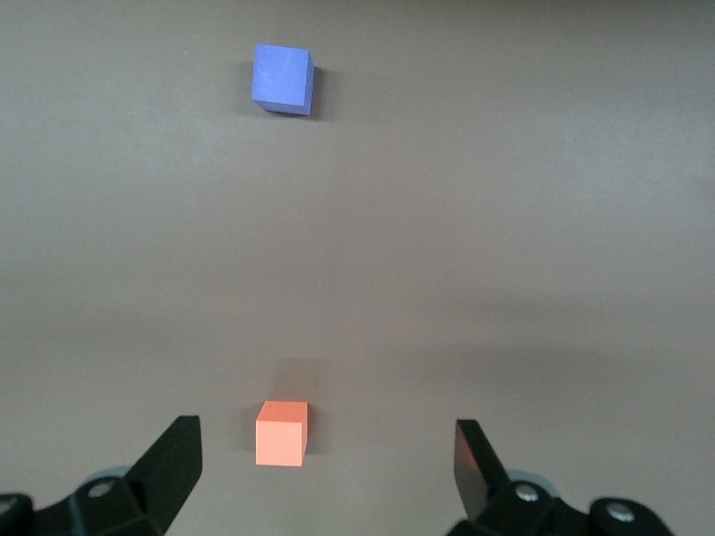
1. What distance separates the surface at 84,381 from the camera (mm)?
The depth is 602 mm.
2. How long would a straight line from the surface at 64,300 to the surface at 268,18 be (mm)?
Roughly 458 mm.
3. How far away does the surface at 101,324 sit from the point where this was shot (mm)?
It's about 588 mm away.
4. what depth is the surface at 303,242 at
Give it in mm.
Close to 572 mm.
